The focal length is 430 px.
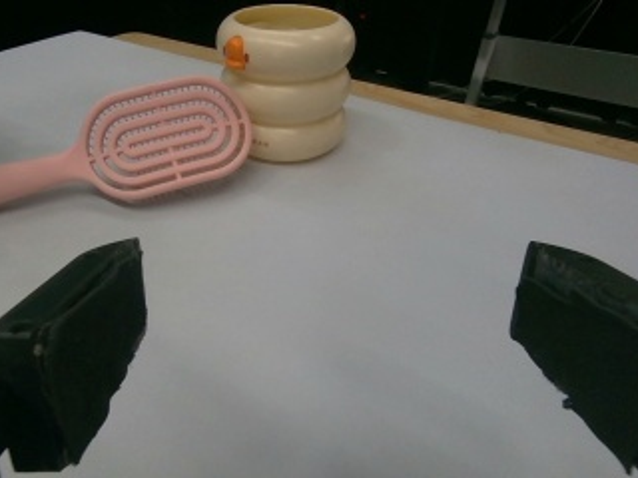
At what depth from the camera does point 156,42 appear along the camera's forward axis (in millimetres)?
640

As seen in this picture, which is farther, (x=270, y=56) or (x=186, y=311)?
(x=270, y=56)

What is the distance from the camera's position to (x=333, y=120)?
1.105 feet

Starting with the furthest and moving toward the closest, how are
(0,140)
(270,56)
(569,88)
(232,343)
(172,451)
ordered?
(569,88) > (0,140) > (270,56) > (232,343) > (172,451)

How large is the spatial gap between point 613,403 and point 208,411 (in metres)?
0.155

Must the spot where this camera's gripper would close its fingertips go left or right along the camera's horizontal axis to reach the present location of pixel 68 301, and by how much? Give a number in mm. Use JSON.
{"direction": "left", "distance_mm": 37}

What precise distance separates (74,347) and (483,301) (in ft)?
0.730

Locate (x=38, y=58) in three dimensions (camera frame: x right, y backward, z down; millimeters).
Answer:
(-353, -516, -228)

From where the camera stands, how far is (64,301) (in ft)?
0.201

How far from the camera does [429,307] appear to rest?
0.238 m

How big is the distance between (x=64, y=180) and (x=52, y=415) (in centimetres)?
26.8

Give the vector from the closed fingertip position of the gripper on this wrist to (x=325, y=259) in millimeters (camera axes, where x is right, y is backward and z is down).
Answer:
(4, -149, 6)

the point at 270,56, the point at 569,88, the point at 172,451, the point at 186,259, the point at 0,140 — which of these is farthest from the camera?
the point at 569,88

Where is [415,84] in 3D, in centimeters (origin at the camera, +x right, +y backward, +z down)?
(39.0, -180.1, -63.1)

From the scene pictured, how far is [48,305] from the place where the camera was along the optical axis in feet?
0.197

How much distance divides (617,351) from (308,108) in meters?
0.273

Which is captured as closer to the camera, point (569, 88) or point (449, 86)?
point (569, 88)

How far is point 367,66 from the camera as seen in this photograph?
6.885 feet

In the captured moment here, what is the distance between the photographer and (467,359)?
21.4 centimetres

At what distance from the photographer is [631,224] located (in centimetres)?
30.6

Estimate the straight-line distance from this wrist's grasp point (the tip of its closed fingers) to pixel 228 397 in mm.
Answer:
108

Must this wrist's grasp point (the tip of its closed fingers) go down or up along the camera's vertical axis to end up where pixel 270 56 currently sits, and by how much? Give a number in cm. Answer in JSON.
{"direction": "up", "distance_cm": 12.7}

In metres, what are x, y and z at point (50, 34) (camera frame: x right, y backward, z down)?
(-0.764, -1.170, -0.584)

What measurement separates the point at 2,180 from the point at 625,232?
0.407 metres

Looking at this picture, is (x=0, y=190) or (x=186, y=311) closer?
(x=186, y=311)

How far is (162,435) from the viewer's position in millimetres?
174

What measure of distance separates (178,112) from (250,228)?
0.314 feet
